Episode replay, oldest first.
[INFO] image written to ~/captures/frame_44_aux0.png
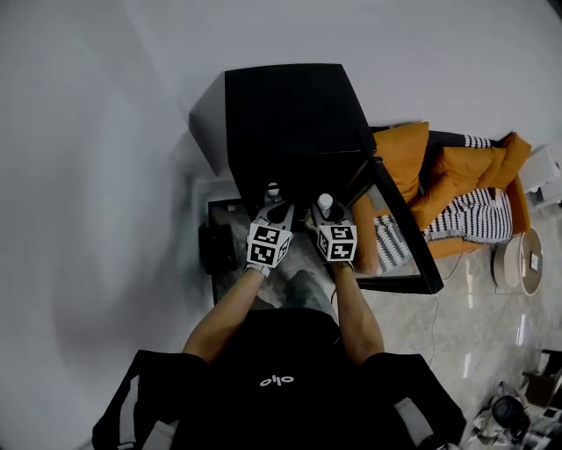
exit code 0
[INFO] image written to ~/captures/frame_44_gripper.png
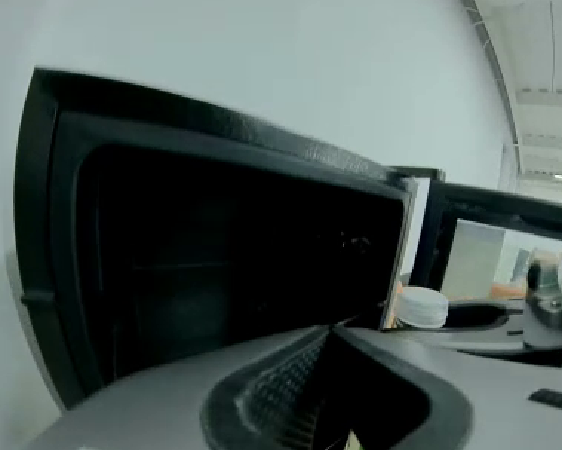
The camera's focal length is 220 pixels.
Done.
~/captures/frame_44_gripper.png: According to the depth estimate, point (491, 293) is 212 mm from the camera.
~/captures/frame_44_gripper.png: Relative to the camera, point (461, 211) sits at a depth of 214 mm.
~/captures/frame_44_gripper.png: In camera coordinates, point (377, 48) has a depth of 614 mm.
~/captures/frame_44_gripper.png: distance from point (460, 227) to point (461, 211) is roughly 26 mm
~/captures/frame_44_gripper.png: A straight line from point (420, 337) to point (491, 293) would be 216 mm long.
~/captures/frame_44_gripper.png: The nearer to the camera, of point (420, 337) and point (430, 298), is point (420, 337).
